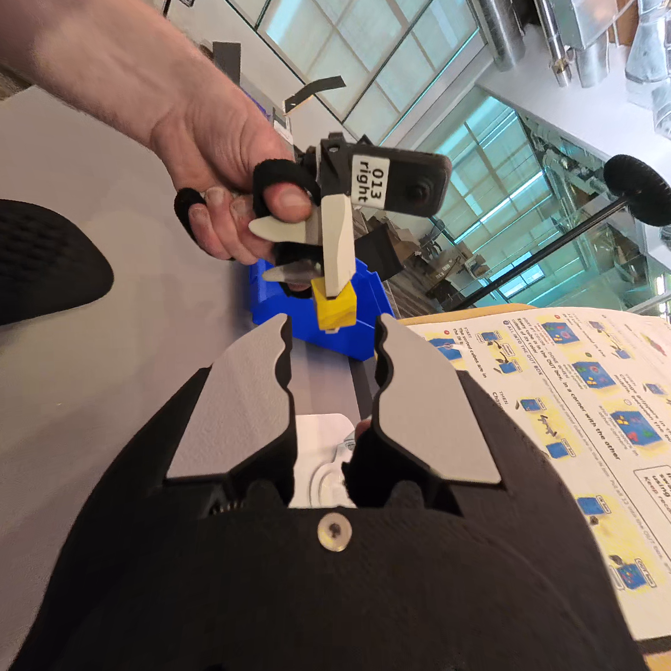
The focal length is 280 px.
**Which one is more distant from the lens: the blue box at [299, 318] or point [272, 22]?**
Looks like point [272, 22].

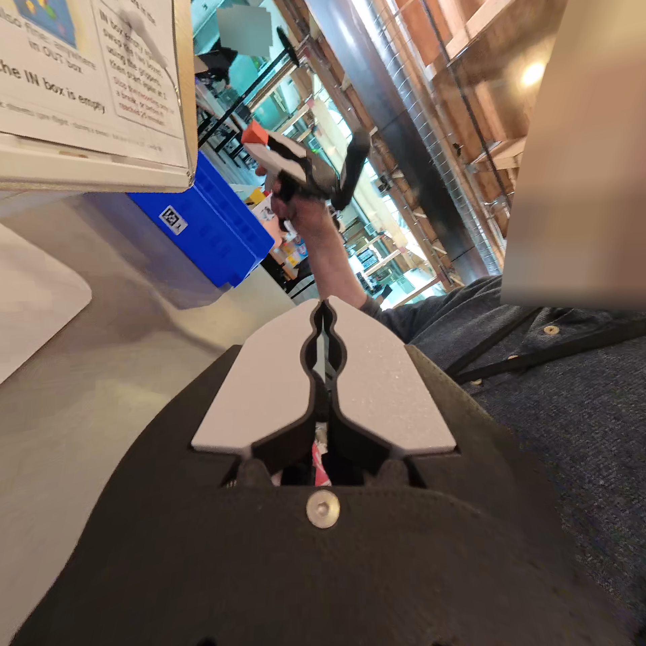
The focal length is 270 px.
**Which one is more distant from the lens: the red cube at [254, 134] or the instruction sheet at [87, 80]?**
Looks like the red cube.

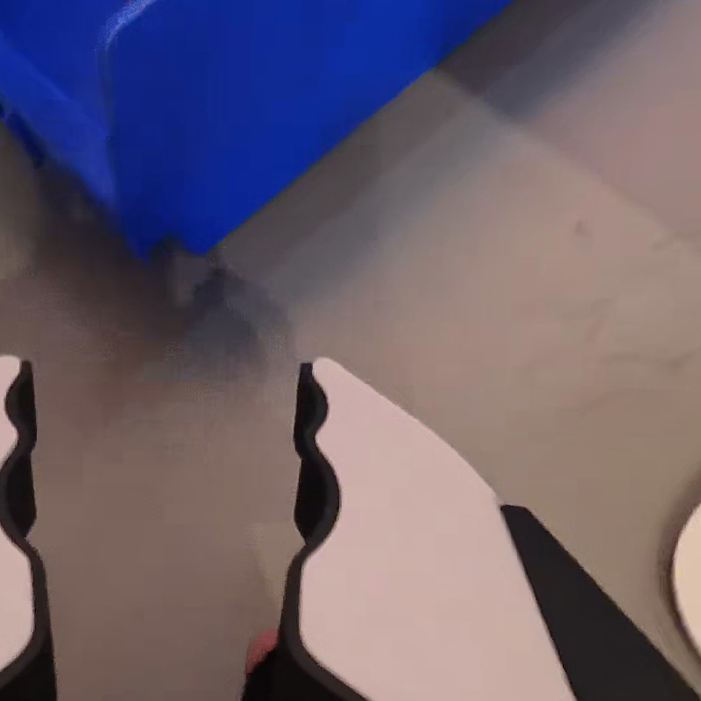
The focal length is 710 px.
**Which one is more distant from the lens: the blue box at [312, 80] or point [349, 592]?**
Looks like the blue box at [312, 80].

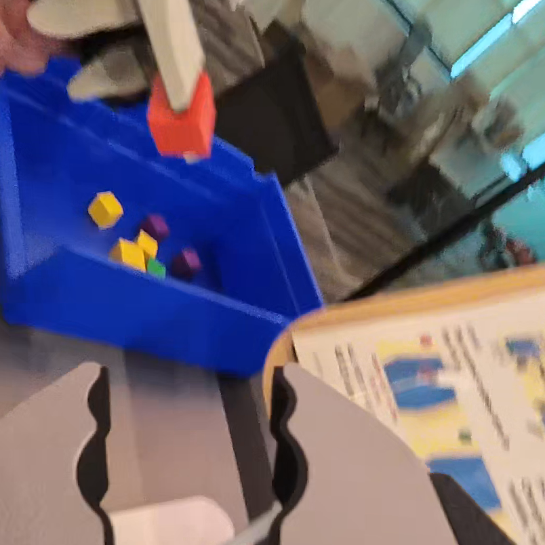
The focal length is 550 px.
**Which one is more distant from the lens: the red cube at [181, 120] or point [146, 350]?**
Looks like point [146, 350].

